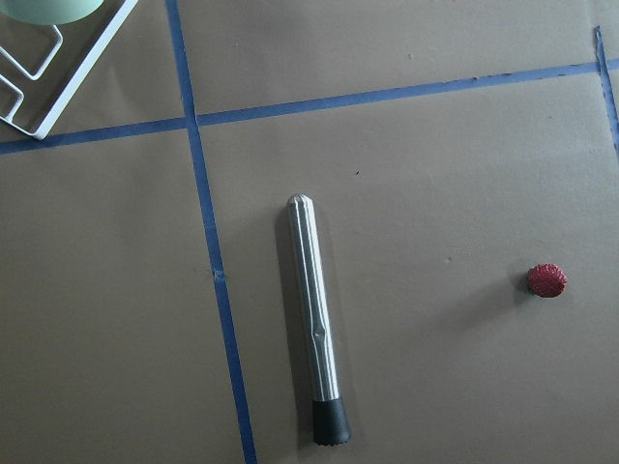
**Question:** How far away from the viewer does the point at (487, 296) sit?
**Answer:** 41.3 cm.

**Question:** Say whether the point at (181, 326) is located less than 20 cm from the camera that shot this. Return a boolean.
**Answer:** False

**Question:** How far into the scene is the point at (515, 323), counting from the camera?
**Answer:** 41.5 cm.

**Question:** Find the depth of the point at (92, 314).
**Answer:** 36.8 cm.

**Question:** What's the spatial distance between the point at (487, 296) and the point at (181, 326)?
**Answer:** 27.4 cm.

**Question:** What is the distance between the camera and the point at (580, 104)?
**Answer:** 43.6 cm.

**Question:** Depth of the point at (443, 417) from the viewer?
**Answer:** 40.1 cm.

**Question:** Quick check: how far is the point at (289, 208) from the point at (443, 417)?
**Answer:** 23.1 cm.

